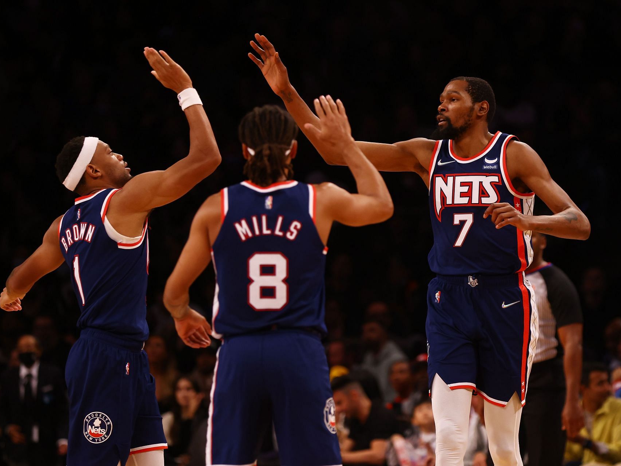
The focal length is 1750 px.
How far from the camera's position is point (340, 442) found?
17.8 meters

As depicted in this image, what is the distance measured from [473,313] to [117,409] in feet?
7.39

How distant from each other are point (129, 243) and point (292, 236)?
1.90 m

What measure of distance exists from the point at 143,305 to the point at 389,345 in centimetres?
1069

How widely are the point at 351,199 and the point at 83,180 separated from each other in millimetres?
2708

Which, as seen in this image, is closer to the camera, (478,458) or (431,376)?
(431,376)

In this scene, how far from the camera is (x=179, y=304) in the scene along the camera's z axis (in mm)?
9179

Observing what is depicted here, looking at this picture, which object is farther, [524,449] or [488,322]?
[524,449]

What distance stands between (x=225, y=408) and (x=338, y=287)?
14780 mm

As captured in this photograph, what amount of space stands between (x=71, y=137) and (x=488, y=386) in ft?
55.7

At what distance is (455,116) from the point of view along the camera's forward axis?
11.0 metres

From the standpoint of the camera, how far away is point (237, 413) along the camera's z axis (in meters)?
8.30

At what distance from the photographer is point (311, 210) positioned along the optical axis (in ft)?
27.6

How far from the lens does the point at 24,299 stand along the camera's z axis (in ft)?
83.5

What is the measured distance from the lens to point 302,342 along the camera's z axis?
837cm

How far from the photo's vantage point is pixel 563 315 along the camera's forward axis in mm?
13635

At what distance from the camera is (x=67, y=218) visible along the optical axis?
10225 millimetres

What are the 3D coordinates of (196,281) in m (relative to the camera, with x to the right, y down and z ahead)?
(-1.59, 0.68, 24.37)

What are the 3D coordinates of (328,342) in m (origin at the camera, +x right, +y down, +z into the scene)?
(0.24, 1.43, 22.89)

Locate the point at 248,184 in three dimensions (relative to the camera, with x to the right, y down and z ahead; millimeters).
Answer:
(-306, -241, 8593)

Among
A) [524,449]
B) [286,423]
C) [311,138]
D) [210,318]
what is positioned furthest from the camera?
[210,318]

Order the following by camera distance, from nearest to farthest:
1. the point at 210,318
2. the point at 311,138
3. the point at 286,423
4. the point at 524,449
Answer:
the point at 286,423, the point at 311,138, the point at 524,449, the point at 210,318

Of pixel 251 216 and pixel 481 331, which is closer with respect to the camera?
pixel 251 216
